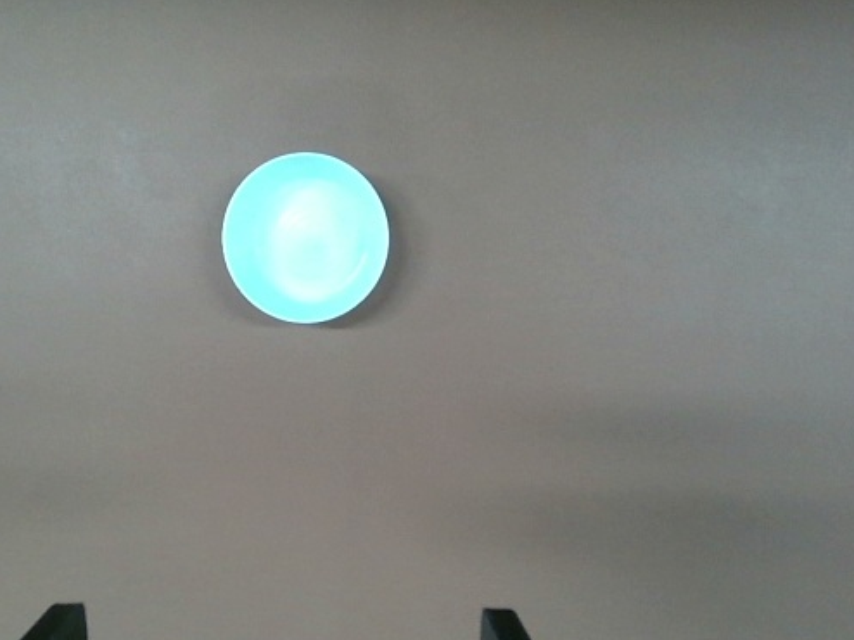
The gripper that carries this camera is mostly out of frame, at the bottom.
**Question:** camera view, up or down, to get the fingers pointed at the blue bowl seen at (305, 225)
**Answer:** Up.

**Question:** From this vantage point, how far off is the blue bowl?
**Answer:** Roughly 20.2 inches.

